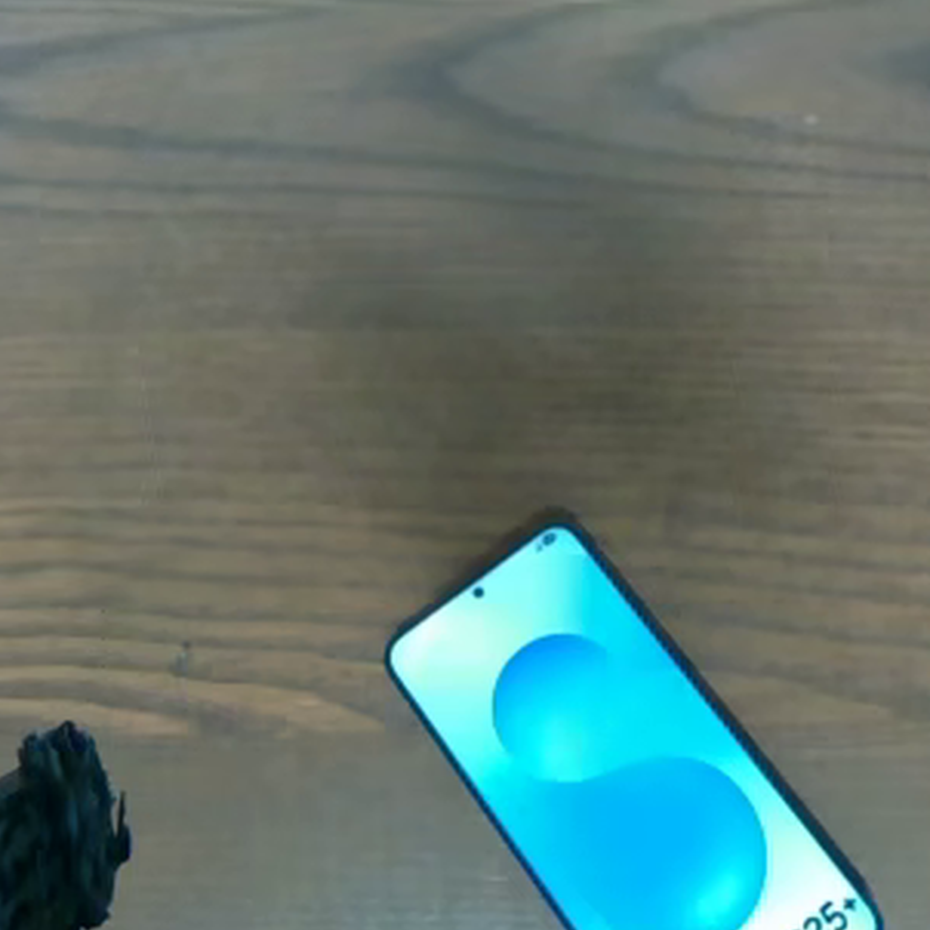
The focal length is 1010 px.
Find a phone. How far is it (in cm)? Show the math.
Position in the image: (700, 885)
Edge pixels: (531, 876), (728, 718)
Size in the image = sqrt((728 - 531)^2 + (876 - 718)^2) = 253 px
Real size ≈ 7.4 cm
Depth = focal length * real size / size in the image = 1010 * 7.4 / 253 = 29.5 cm
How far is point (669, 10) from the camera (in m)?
0.405
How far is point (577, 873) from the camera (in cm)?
29.2
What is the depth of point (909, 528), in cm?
33.1
